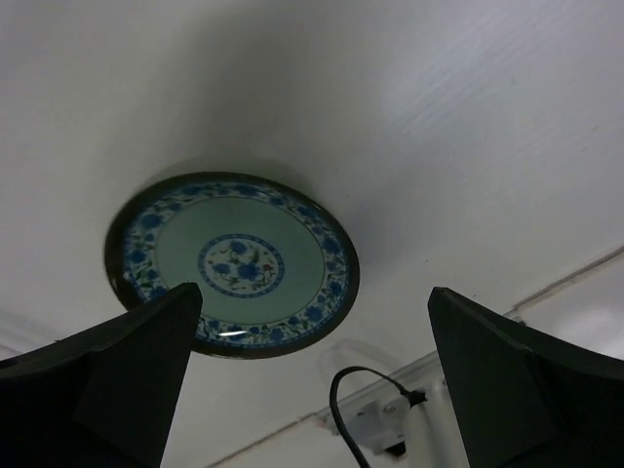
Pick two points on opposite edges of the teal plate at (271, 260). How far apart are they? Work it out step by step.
Real size ≈ 14.9 cm
Edge pixels: (131, 199), (336, 326)
Size in pixels = √((336 - 131)² + (326 - 199)²) = 241 px
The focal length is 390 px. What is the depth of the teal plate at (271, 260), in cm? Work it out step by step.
Depth = focal length × real size / size in pixels = 390 × 14.9 / 241 = 24.1 cm
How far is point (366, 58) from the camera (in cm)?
17.2
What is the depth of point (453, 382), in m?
0.124
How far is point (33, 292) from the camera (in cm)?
25.8
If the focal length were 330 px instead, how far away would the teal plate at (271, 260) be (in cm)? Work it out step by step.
Depth = focal length × real size / size in pixels = 330 × 14.9 / 241 = 20.4 cm
